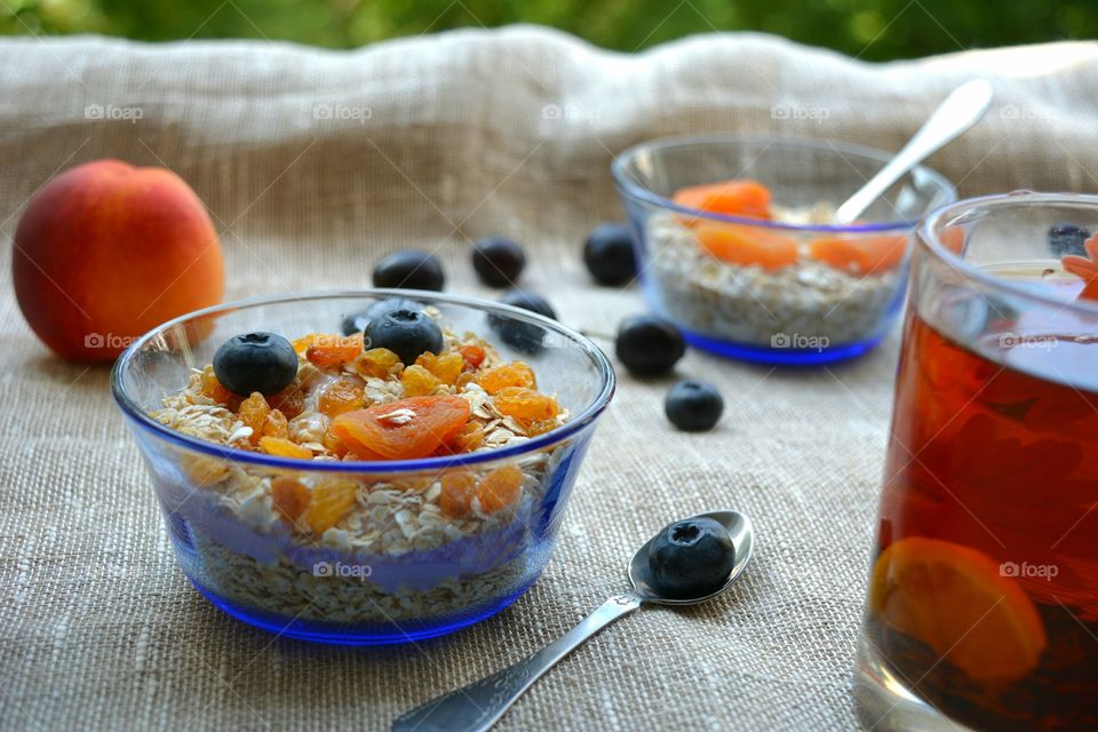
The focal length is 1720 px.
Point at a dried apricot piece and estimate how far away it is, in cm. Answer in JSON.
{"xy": [402, 427], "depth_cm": 36.5}
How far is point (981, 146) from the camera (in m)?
0.65
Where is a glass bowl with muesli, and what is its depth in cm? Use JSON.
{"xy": [361, 455], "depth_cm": 36.2}
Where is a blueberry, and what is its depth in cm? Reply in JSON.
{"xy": [691, 558], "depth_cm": 39.2}
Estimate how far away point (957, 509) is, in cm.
32.5
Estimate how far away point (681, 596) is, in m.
0.40
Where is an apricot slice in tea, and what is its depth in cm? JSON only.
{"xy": [959, 607], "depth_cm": 32.8}
